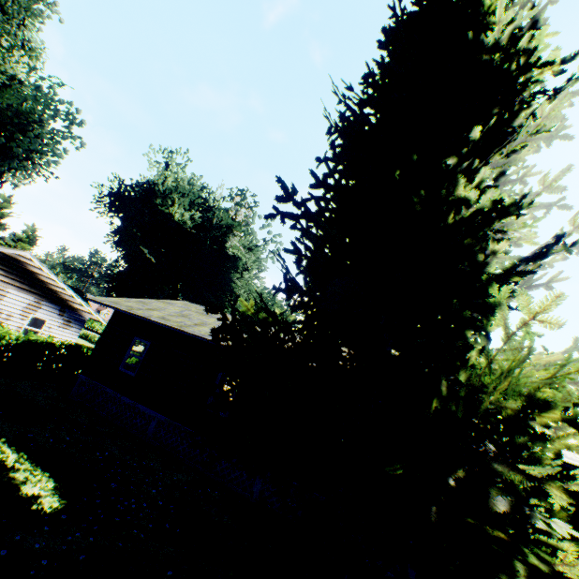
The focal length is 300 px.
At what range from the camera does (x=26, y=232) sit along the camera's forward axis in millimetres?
40072

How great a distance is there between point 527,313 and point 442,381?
1.34 meters

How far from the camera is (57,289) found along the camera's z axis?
61.9 ft

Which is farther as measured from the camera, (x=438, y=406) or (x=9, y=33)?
(x=9, y=33)

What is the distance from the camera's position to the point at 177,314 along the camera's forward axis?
49.6ft

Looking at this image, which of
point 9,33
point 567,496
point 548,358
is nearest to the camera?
point 567,496

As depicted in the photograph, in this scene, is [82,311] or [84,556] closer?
[84,556]

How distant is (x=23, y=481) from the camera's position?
6.65m

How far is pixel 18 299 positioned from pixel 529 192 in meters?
23.7

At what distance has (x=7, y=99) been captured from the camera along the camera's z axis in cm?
1930

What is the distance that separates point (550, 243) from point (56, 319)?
24.3 meters

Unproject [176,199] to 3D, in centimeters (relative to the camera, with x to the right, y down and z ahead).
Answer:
(-1029, -823, 2704)

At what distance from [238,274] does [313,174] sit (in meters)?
23.4

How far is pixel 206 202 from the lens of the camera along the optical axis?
3225cm

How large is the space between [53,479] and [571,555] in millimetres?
9769

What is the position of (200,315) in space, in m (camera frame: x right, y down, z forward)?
(-4.91, 1.39, 16.32)

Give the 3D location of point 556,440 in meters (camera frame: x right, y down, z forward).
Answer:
(3.79, 2.15, 4.33)

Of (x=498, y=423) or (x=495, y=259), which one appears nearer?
(x=498, y=423)

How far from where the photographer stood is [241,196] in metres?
32.6

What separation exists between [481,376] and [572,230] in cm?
471

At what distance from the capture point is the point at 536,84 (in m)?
7.63

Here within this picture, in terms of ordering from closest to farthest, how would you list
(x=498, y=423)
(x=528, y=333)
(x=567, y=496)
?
(x=528, y=333), (x=567, y=496), (x=498, y=423)

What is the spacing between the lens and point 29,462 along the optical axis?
24.6 ft
